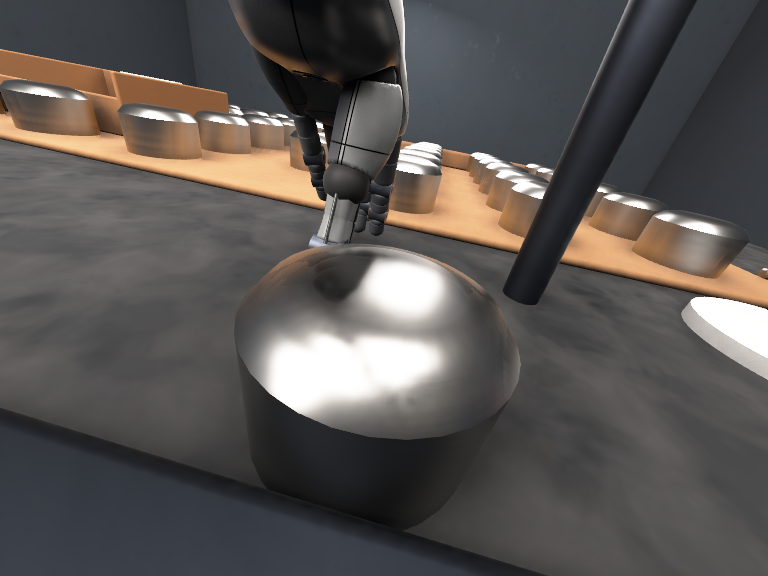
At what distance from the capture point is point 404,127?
170 millimetres

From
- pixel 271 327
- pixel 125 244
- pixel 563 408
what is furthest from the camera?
pixel 125 244

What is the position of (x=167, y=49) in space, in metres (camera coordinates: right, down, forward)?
(-1.274, -1.404, 1.665)

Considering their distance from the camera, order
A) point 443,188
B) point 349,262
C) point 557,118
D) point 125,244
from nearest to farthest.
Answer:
point 349,262 → point 125,244 → point 443,188 → point 557,118

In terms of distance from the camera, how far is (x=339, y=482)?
66 millimetres

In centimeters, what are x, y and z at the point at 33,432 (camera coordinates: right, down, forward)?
(-9.0, 3.7, 7.2)

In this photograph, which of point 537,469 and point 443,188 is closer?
point 537,469

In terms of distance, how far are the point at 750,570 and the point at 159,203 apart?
41.0 cm

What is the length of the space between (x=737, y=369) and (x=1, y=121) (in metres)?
0.876

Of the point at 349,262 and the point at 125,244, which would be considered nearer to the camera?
the point at 349,262

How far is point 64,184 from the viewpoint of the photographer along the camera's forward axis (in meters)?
0.270

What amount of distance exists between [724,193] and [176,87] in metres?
2.031

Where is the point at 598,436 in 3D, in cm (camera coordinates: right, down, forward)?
(9.3, 6.4, 12.2)

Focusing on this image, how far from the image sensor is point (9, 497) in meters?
0.061

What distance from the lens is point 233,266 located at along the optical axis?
192 millimetres

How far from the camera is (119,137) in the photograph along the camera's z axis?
0.457 metres

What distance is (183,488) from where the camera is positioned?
0.067m

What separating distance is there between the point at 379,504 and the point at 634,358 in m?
0.192

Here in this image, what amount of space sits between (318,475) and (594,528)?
0.093 meters

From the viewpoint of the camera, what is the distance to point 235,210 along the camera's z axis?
286 millimetres

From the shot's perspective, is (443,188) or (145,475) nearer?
(145,475)

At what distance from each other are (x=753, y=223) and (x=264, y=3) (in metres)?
1.823

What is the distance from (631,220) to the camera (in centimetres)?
42.4
